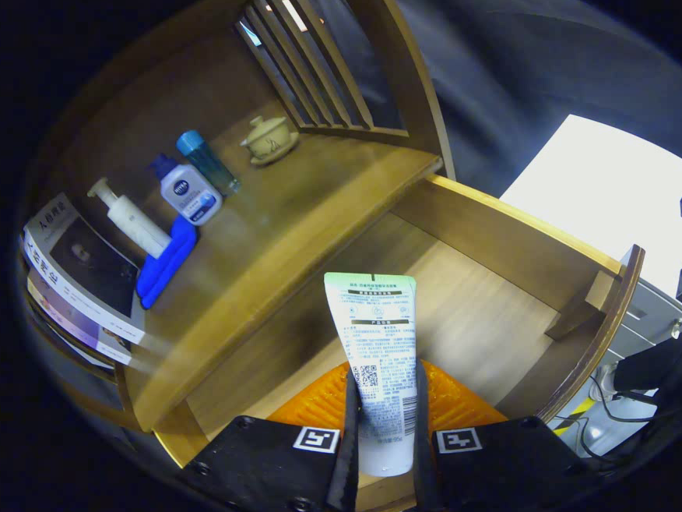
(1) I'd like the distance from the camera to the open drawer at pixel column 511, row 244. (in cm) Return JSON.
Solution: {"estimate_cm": 16.9}
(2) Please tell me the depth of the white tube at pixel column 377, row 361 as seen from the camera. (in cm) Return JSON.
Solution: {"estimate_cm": 11.2}
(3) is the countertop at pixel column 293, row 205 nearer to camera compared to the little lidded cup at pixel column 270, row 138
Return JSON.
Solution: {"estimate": true}
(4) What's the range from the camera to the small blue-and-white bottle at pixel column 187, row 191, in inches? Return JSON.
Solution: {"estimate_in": 11.7}
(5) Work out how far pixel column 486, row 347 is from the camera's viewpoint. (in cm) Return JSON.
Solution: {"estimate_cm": 18.4}
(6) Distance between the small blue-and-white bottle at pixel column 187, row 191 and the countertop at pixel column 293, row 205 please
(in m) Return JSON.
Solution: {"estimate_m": 0.185}
